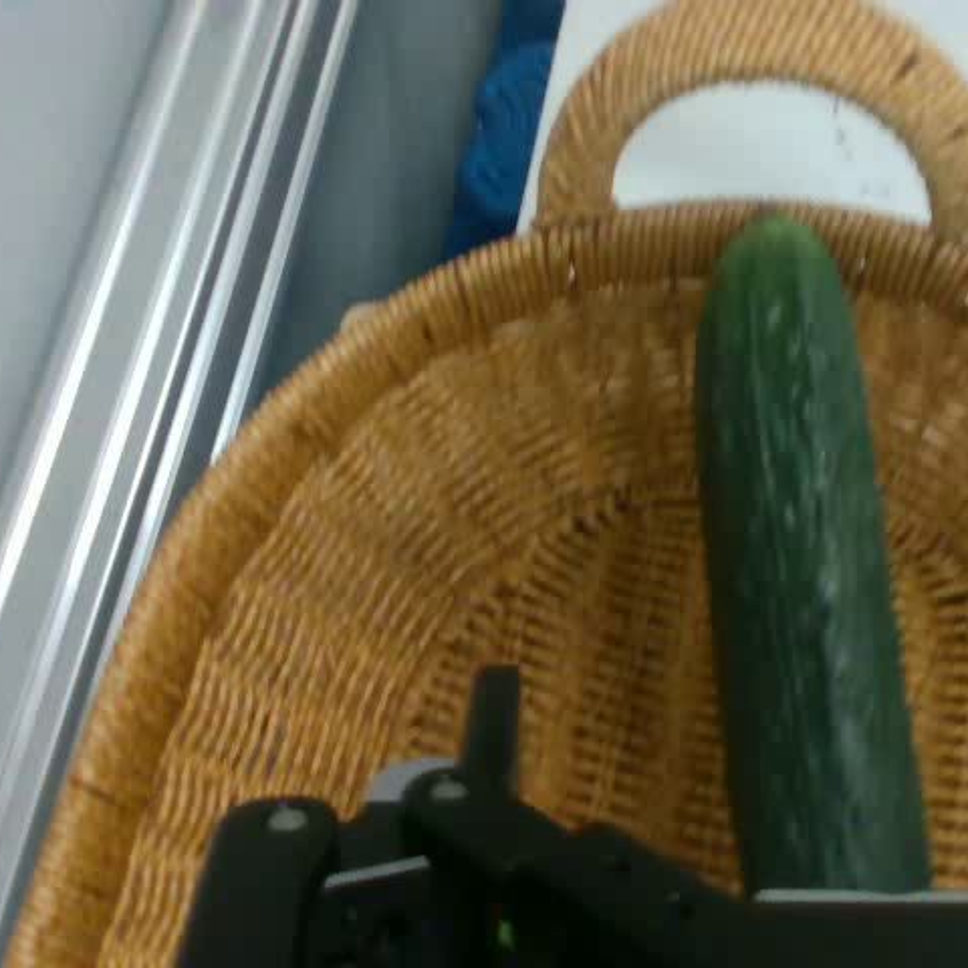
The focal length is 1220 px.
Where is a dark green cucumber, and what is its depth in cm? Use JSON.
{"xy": [821, 771], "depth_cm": 21.9}
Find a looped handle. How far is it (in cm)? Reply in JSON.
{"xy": [835, 45], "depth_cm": 24.3}
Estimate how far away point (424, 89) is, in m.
0.762
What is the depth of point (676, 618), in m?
0.331
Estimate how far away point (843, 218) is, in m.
0.275
